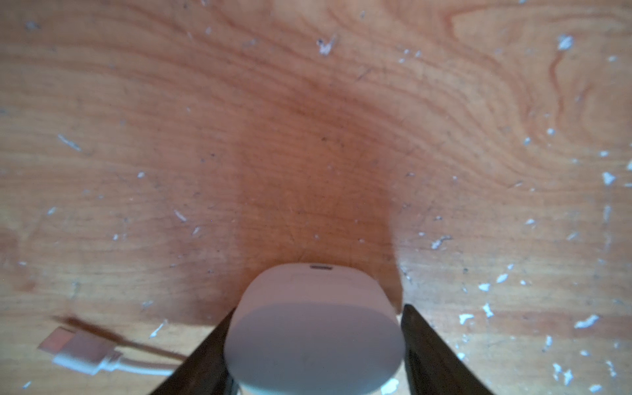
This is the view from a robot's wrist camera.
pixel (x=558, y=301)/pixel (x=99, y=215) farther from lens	pixel (x=558, y=301)
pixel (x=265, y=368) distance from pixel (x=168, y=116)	0.079 metres
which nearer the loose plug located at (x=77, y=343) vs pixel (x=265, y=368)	pixel (x=265, y=368)
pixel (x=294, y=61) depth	0.069 metres
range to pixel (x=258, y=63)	0.068 metres
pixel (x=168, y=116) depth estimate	0.071 metres
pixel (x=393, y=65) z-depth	0.071 metres
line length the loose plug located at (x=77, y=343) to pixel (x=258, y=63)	0.124 metres
